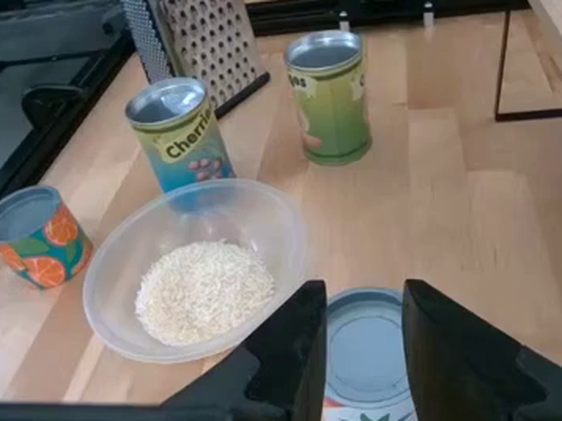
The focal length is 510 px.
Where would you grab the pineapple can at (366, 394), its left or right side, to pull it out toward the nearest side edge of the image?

right

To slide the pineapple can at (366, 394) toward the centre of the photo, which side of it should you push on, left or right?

right

